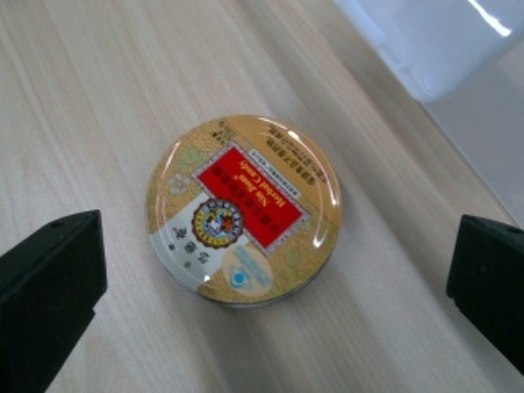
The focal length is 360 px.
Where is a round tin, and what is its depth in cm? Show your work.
Position in the image: (244, 210)
Endpoints: (158, 167), (329, 252)
Size in pixels = sqrt((329 - 158)**2 + (252 - 167)**2) = 191 px
Real size ~ 6.8 cm
Depth = focal length * real size / size in pixels = 360 * 6.8 / 191 = 12.8 cm
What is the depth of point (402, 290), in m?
0.14
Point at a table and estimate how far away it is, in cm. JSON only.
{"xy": [17, 105], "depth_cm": 17.1}
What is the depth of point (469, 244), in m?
0.08
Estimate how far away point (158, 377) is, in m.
0.13
